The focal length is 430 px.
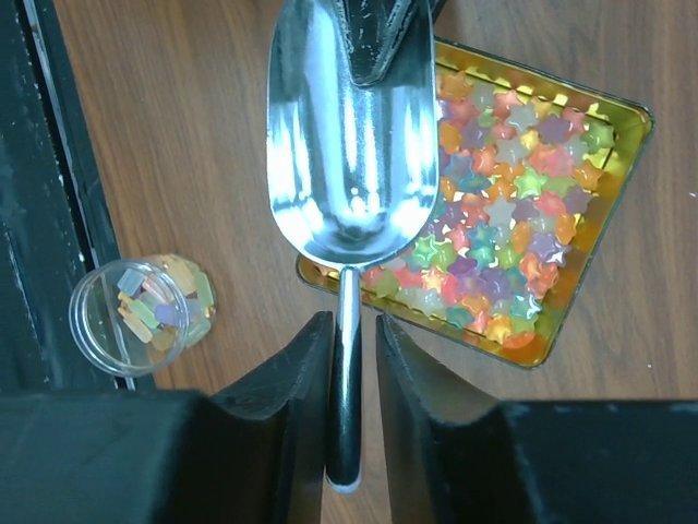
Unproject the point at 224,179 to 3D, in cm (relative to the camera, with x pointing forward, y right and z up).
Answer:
(33.4, -10.4, 7.0)

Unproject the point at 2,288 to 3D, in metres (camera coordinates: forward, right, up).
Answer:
(0.368, -0.308, -0.017)

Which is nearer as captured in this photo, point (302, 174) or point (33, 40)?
point (302, 174)

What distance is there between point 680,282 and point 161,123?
402mm

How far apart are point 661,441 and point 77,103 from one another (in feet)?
1.40

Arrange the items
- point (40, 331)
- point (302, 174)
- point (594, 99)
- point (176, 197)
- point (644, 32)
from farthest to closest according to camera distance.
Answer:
1. point (40, 331)
2. point (176, 197)
3. point (644, 32)
4. point (594, 99)
5. point (302, 174)

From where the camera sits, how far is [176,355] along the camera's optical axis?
31.5 cm

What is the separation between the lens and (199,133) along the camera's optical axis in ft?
1.09

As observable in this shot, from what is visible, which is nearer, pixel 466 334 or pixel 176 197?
pixel 466 334

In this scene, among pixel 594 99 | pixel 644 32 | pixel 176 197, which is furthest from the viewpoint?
pixel 176 197

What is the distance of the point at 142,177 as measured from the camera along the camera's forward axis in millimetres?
344

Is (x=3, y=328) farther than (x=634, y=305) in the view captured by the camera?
Yes

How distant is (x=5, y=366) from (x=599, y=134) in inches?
20.21

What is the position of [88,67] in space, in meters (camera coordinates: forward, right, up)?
(0.338, -0.214, 0.161)

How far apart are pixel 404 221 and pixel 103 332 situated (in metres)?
0.28

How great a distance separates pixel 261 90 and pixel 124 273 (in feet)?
0.56

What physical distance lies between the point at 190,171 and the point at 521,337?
0.28 meters

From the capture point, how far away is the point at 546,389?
12.61 inches

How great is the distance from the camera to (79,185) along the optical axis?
1.159 ft

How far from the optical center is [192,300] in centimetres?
33.2

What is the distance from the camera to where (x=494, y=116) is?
0.946 ft

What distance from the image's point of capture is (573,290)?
274mm

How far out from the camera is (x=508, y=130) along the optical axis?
0.943ft
